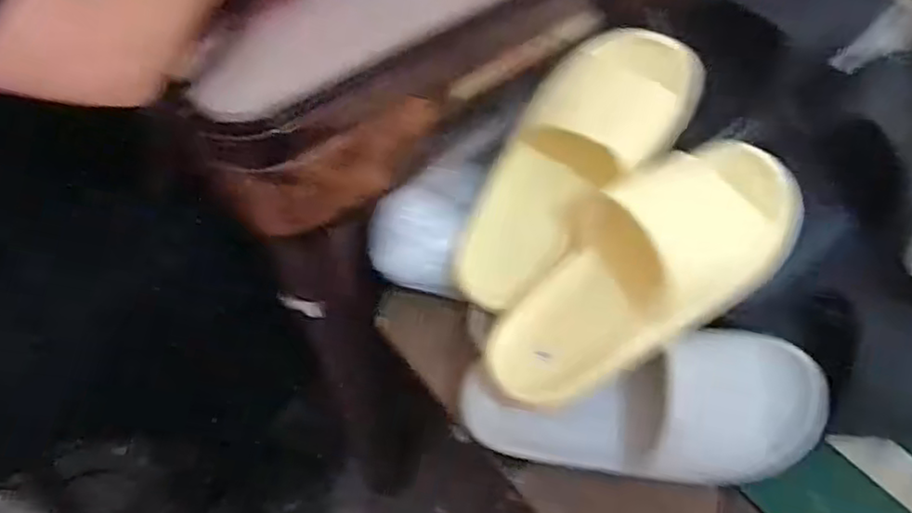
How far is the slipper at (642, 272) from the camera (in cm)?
46.3
